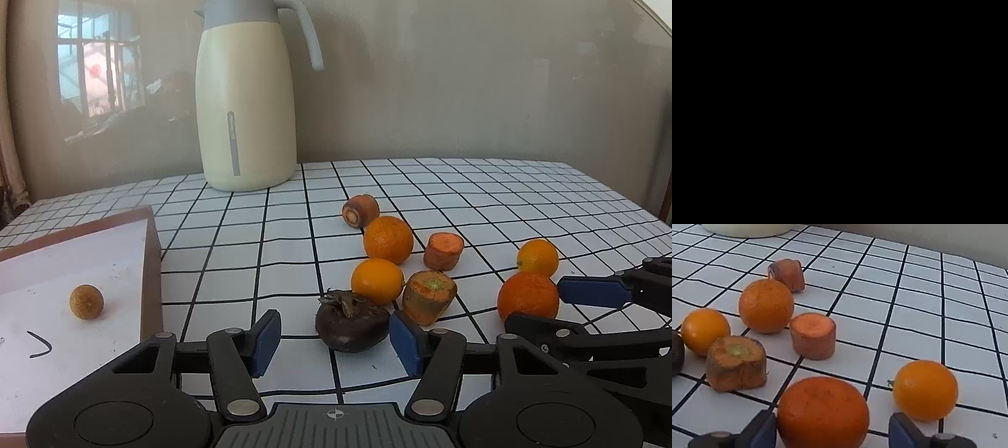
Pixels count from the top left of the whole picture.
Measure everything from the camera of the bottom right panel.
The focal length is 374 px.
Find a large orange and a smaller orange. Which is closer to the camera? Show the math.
Large orange: pixel (822, 419), depth ≈ 13.9 cm
Smaller orange: pixel (926, 390), depth ≈ 19.3 cm
Comparison: 13.9 < 19.3
Answer: large orange
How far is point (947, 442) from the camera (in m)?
0.093
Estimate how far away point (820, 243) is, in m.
0.454
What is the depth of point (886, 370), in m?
0.247
